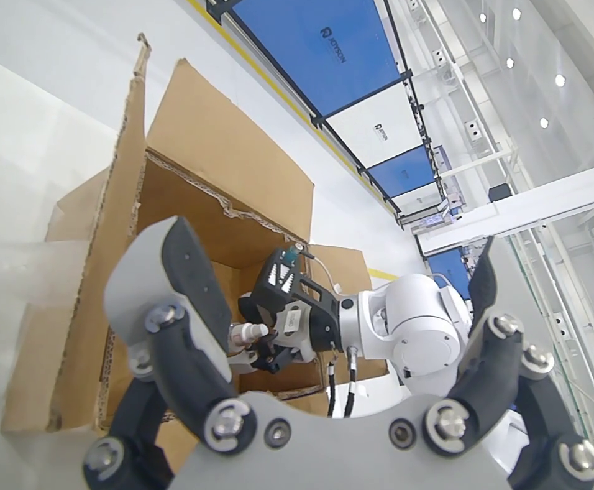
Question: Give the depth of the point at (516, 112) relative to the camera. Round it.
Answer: 4.99 metres

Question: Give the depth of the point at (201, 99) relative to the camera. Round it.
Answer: 0.36 metres

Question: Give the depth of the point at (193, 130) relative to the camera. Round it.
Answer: 0.34 metres

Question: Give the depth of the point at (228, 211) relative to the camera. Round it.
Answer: 0.40 metres

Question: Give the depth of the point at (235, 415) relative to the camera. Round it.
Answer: 0.07 metres

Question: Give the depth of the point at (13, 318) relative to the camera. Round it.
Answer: 0.32 metres

